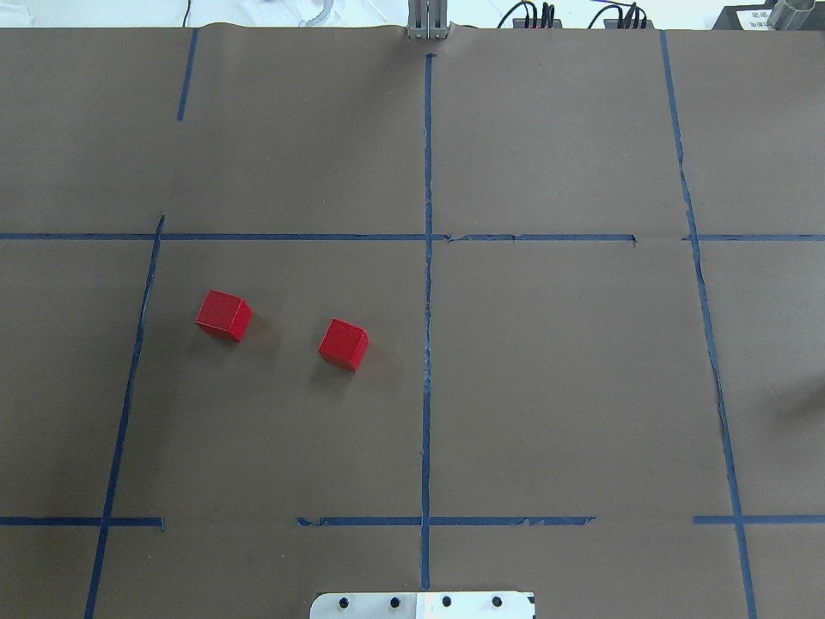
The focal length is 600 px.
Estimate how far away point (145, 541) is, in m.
0.74
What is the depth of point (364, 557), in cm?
73.8
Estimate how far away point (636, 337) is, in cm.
85.1
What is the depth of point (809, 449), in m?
0.79
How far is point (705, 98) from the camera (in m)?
0.99
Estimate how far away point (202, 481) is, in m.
0.77
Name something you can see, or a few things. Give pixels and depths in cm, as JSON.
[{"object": "steel cup", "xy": [785, 15], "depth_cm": 107.4}, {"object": "aluminium frame post", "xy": [427, 19], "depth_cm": 98.9}]
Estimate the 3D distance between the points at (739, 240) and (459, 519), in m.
0.58
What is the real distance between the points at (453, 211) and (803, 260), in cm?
52.5
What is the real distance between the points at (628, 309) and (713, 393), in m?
0.16
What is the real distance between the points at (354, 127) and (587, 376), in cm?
53.5
